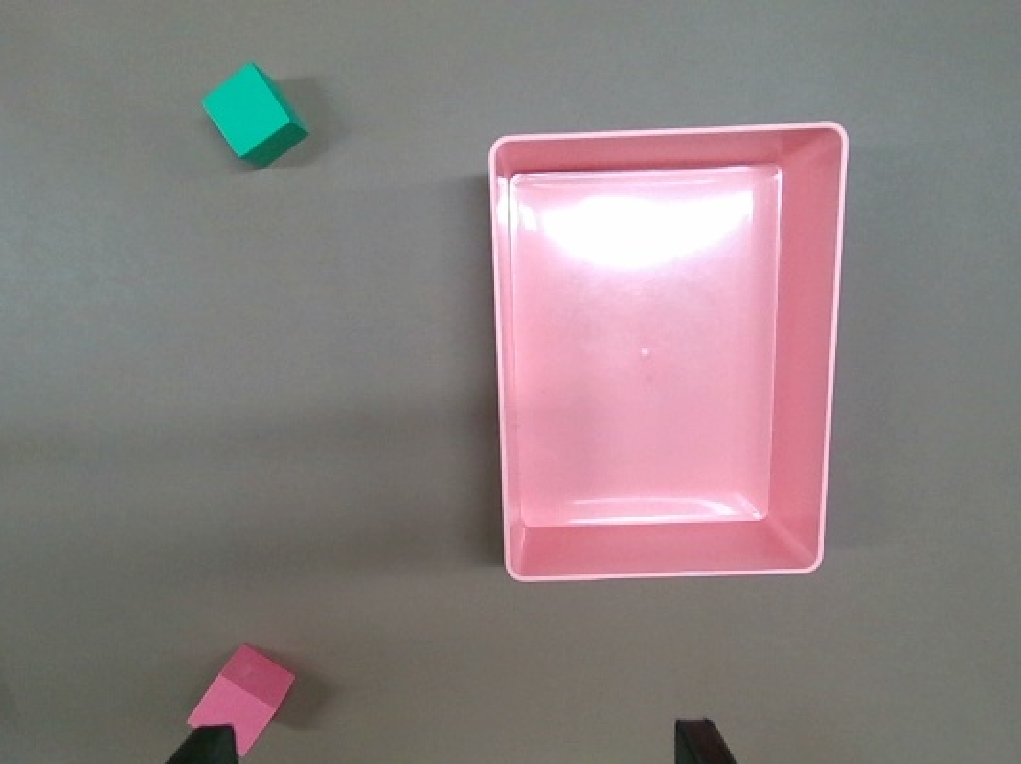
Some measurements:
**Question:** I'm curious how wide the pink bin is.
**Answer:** 10.0 inches

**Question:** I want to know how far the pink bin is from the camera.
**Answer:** 23.9 inches

